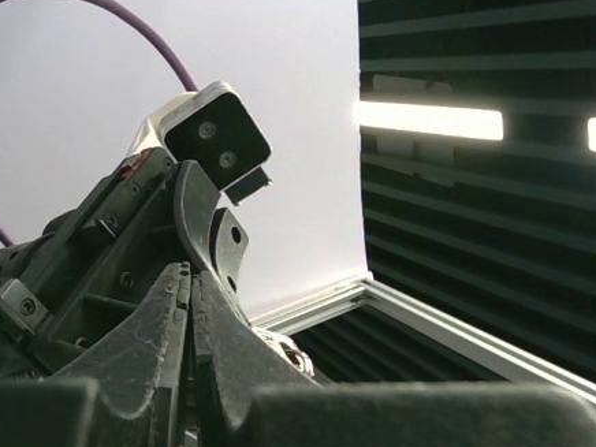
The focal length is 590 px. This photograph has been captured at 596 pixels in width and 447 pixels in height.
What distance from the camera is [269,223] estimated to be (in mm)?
915

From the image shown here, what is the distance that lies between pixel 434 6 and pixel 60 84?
201.4cm

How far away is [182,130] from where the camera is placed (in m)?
0.27

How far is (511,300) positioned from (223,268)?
8.296 feet

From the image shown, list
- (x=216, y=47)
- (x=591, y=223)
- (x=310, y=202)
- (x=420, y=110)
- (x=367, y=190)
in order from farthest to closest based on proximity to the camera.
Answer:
1. (x=367, y=190)
2. (x=420, y=110)
3. (x=591, y=223)
4. (x=310, y=202)
5. (x=216, y=47)

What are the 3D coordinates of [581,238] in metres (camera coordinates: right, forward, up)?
(0.984, 2.272, -0.051)

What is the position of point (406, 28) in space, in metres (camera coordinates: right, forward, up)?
(0.447, 2.571, 0.823)

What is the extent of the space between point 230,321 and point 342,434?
0.07 metres

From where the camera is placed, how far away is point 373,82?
2837 mm

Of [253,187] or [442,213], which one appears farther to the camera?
[442,213]

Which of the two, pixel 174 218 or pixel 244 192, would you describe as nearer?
pixel 174 218

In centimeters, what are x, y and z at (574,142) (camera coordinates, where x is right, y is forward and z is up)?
(90.3, 212.3, 27.0)

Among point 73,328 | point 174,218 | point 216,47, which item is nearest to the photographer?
point 73,328

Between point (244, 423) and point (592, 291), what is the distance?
8.154 feet

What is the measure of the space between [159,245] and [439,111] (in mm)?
2335

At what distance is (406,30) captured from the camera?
2571 mm

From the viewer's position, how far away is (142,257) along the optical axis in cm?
21.8

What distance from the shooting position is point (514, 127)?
229.3cm

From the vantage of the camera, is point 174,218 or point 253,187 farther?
point 253,187

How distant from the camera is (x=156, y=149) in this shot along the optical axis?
242 mm

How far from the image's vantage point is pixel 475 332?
893 mm

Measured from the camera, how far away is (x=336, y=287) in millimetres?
1014

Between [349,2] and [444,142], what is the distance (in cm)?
185.6
